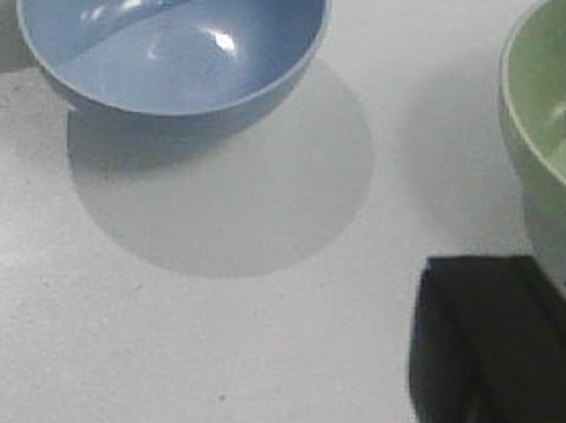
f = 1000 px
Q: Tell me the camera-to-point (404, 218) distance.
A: 43.3 centimetres
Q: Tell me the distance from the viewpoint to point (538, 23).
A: 41.9 centimetres
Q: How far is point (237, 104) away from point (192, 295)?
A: 8.0 centimetres
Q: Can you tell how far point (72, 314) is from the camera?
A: 39.9 centimetres
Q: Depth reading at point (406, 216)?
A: 43.4 centimetres
